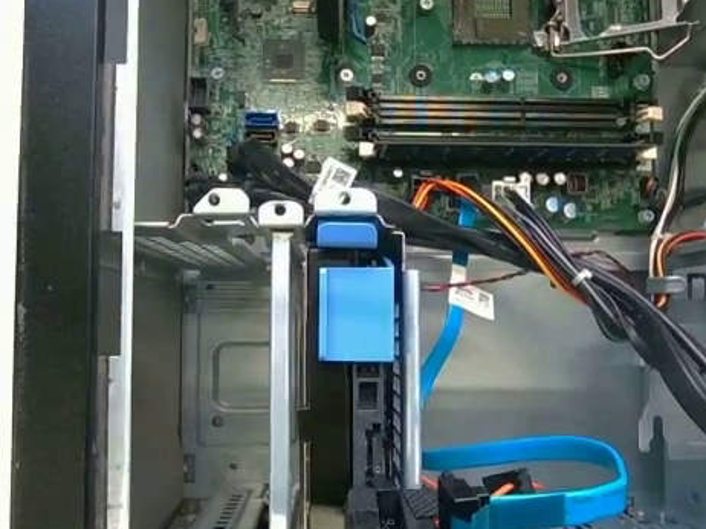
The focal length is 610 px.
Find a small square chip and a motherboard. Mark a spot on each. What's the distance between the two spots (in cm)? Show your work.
Small square chip: at (284, 55), depth ≈ 31.3 cm
Motherboard: at (365, 38), depth ≈ 30.6 cm
Gap in the image plane ≈ 4.2 cm
Depth gap = 31.3 - 30.6 = 0.7 cm
Total distance = √(gap in the image plane² + depth gap²) = √(4.2² + 0.7²) = 4.3 cm
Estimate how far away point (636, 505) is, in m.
0.318
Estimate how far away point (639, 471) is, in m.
0.323
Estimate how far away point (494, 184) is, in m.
0.291
